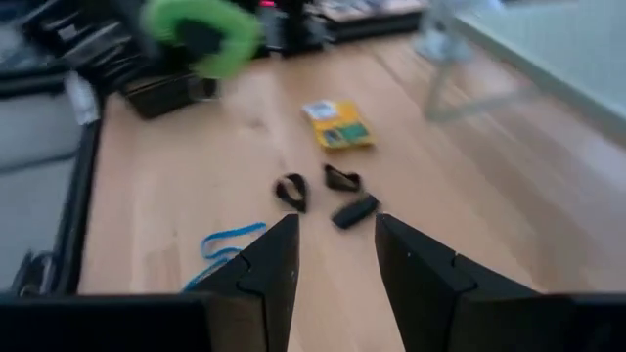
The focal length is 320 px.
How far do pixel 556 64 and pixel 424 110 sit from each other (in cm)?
21.0

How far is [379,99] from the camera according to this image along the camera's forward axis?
1.696 feet

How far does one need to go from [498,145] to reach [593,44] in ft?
0.502

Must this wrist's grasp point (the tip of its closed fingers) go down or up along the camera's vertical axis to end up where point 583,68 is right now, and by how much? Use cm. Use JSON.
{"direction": "up", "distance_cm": 11.6}

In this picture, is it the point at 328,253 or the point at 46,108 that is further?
the point at 46,108

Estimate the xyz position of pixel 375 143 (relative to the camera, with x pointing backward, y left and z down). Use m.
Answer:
(-0.446, -0.089, -0.044)

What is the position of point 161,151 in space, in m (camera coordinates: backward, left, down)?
(-0.436, 0.206, -0.032)

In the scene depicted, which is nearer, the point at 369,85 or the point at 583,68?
the point at 583,68

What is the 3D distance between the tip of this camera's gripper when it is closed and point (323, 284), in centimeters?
21.9

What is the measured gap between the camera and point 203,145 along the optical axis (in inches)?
17.44

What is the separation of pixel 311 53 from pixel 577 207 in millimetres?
488

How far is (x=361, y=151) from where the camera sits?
43.5 cm

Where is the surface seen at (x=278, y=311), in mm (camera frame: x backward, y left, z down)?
(-70, 7, 30)

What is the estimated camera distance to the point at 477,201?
376 millimetres

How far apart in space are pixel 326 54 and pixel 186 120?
0.986 ft

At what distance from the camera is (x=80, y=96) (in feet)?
1.570

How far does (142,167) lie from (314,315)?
11.47 inches

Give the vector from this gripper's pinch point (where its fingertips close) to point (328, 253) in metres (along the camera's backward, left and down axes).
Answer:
(-0.222, -0.006, 0.064)

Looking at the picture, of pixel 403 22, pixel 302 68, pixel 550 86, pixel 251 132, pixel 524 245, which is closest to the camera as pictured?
pixel 550 86

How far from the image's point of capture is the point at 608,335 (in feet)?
0.113

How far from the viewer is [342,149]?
1.435 feet

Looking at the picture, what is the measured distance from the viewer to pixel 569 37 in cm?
33.4

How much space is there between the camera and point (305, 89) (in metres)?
0.537

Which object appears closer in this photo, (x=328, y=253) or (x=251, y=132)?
(x=328, y=253)

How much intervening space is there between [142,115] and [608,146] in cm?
67.1

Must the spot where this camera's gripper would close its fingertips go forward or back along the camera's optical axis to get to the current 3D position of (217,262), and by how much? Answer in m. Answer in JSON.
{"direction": "forward", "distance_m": 0.213}

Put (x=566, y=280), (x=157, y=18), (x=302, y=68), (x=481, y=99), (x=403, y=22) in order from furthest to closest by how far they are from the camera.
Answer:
(x=403, y=22), (x=302, y=68), (x=481, y=99), (x=566, y=280), (x=157, y=18)
